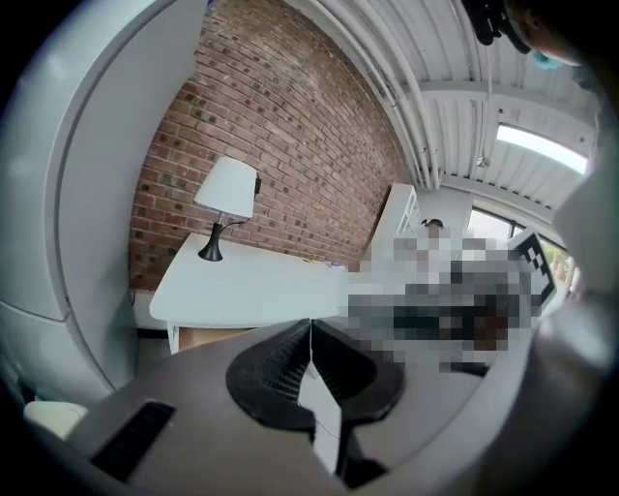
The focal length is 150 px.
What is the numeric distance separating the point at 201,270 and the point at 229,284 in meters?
0.11

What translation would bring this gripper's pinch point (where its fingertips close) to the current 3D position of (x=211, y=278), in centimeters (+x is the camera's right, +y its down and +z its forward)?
(-31.1, 4.7, 28.8)

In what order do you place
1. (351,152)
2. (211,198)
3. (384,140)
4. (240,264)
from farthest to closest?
(384,140), (351,152), (240,264), (211,198)

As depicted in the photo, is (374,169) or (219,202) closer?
(219,202)

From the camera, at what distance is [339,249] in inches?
60.81

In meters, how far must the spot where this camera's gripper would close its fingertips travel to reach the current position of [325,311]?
0.42

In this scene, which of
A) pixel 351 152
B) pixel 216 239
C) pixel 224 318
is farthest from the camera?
pixel 351 152

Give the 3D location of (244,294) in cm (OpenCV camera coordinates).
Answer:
(-19.3, 14.5, 40.3)

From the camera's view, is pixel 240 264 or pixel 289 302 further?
pixel 240 264

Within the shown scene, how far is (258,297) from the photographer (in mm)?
419

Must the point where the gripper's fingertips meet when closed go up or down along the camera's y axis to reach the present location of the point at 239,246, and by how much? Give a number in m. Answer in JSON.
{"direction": "up", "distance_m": 0.052}

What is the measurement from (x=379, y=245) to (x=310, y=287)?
1380 mm

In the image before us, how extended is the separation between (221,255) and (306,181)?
0.75m

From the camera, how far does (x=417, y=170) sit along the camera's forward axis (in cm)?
196.5

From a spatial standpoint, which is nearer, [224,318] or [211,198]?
[224,318]

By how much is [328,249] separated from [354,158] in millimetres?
907

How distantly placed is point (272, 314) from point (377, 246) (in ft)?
5.45

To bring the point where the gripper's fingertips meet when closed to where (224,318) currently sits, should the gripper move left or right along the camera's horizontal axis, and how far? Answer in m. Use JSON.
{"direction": "left", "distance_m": 0.199}

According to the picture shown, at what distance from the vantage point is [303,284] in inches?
25.62

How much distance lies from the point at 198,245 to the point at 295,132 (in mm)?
880

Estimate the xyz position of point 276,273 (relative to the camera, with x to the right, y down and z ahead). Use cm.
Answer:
(-14.9, 12.4, 64.4)

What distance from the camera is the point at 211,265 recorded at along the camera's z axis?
46.5 centimetres

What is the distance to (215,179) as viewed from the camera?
0.39m

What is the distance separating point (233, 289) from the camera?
405 millimetres

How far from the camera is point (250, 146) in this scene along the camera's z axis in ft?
2.27

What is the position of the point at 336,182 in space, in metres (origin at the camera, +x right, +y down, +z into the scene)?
(0.231, -0.546, 1.177)

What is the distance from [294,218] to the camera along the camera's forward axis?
1.06m
